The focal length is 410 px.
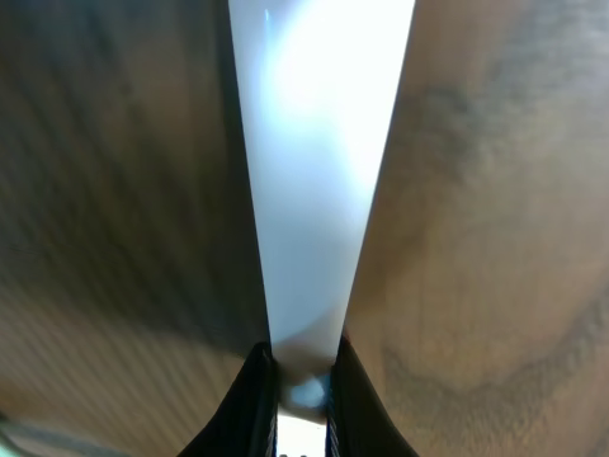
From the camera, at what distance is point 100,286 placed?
9.4 cm

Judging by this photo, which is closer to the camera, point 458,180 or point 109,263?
point 458,180

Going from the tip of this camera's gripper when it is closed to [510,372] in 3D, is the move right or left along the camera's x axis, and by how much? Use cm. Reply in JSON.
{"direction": "right", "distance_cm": 4.7}

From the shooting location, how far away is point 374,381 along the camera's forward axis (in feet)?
0.33

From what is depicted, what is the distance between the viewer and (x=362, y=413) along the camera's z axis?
6.3 cm

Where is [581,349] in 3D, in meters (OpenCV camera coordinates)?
(0.057, 0.025, 0.085)

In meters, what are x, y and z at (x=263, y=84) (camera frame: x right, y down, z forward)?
(-0.006, -0.021, 0.061)

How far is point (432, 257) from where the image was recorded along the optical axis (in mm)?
76

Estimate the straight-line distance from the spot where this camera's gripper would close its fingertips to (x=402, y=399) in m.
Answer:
0.03

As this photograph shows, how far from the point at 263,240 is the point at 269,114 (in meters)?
0.02

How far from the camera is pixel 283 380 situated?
0.08m

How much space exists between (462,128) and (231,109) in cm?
3.5

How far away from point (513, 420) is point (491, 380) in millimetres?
18

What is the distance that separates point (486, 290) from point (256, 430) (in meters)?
0.05

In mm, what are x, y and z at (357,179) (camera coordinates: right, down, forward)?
(9, -8, 68)

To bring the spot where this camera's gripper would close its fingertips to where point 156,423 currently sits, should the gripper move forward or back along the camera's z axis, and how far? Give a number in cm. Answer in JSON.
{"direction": "forward", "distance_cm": 3.7}

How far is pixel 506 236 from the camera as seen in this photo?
0.232 feet

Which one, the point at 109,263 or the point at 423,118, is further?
the point at 109,263

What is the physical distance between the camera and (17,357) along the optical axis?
11.9 centimetres

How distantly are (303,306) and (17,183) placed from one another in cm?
6.1

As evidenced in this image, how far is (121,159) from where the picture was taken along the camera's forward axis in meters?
0.07

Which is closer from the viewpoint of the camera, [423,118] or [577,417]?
[423,118]

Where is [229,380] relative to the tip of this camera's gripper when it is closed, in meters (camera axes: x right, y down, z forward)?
(-0.019, 0.006, 0.015)

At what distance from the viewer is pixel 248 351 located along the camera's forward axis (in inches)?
3.96

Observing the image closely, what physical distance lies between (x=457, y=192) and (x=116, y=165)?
59 mm
